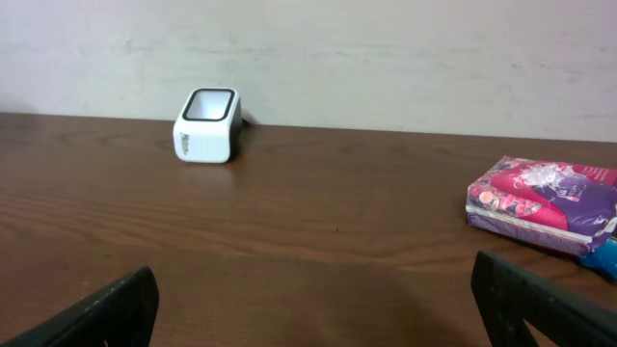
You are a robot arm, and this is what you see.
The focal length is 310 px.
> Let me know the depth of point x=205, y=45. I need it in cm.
56.2 cm
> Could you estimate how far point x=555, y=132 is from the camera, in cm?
57.1 cm
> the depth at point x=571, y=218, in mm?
283 mm
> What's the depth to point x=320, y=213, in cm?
39.2 cm
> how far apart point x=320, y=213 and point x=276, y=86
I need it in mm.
297 mm
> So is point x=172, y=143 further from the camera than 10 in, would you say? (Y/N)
Y
